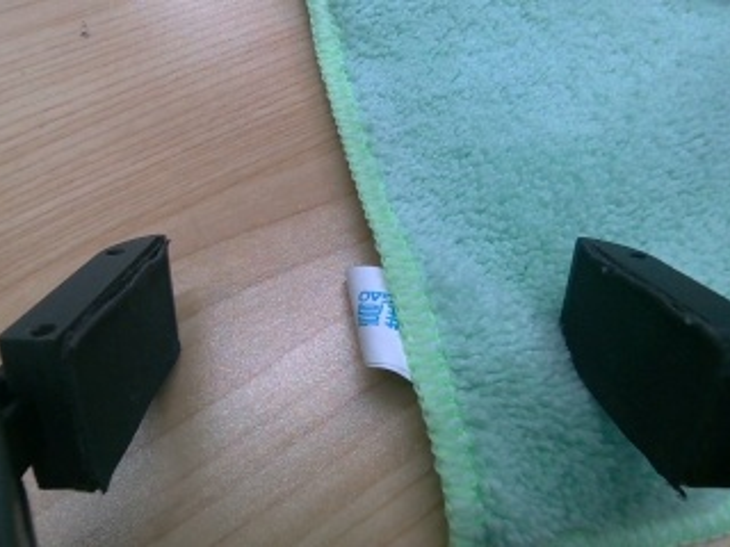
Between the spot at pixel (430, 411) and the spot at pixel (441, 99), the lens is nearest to the spot at pixel (430, 411).
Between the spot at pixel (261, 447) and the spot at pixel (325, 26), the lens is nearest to the spot at pixel (261, 447).
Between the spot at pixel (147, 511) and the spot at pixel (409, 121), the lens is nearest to the spot at pixel (147, 511).
